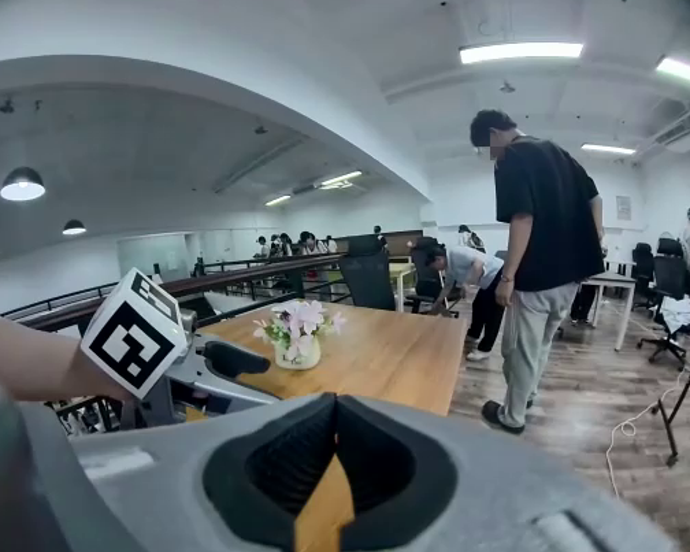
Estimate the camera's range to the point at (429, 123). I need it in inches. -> Looks like 141.4 in.
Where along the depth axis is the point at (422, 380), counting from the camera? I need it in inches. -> Around 17.5 in.
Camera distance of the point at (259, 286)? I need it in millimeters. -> Maybe 3740 mm.
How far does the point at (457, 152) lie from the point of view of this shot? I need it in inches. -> Somewhere near 177.4 in.
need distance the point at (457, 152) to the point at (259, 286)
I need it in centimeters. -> Looks like 559.1 cm.
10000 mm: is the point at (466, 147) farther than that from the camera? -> No.
